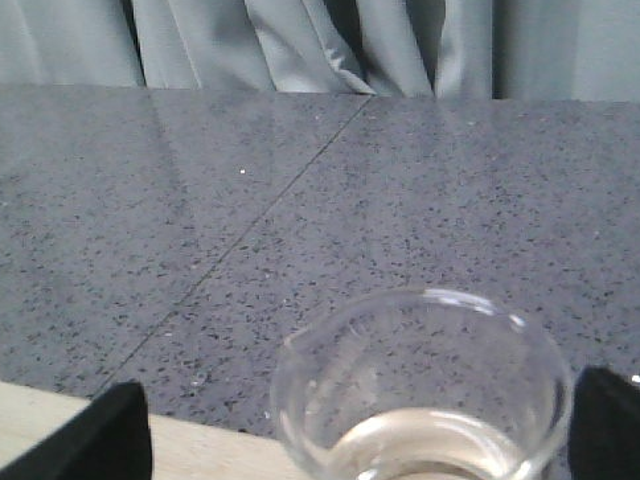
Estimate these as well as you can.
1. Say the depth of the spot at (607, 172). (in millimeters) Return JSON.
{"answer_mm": 325}
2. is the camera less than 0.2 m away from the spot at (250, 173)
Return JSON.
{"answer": false}
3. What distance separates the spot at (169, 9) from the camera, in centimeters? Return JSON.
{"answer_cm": 49.5}
